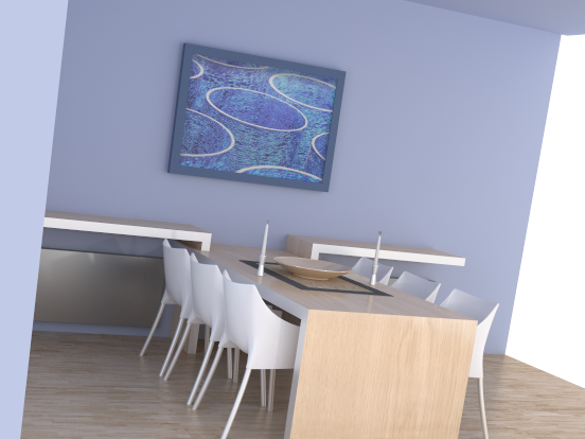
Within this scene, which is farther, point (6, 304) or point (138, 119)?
point (138, 119)

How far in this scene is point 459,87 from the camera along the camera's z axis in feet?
24.7

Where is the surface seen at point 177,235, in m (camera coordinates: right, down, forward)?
(-0.77, 0.11, 6.26)

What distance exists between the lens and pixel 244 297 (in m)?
4.71

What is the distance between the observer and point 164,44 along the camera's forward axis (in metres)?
6.53

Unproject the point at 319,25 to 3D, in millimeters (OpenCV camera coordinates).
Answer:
(196, -1416, 6984)

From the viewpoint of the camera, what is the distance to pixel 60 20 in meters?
1.87

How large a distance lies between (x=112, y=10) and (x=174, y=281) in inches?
76.2

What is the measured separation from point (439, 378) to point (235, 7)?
3134 millimetres

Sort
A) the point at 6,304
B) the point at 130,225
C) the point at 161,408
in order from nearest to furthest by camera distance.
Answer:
the point at 6,304 < the point at 161,408 < the point at 130,225

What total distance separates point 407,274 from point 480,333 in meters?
1.02

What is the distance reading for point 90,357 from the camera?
19.3ft

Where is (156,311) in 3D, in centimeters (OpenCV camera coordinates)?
(-97, 66, 667)

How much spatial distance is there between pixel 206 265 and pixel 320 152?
2081mm

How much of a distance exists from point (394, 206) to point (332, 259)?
0.66m

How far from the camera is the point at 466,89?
7561mm

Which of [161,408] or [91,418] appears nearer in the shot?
[91,418]

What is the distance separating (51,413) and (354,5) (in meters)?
3.89

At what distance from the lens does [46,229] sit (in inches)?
250

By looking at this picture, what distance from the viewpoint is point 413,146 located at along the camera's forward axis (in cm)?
743

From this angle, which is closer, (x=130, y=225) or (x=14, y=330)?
(x=14, y=330)

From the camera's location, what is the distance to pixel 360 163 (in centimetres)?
727

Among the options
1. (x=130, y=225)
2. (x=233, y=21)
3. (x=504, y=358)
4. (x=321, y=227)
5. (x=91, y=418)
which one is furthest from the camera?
(x=504, y=358)
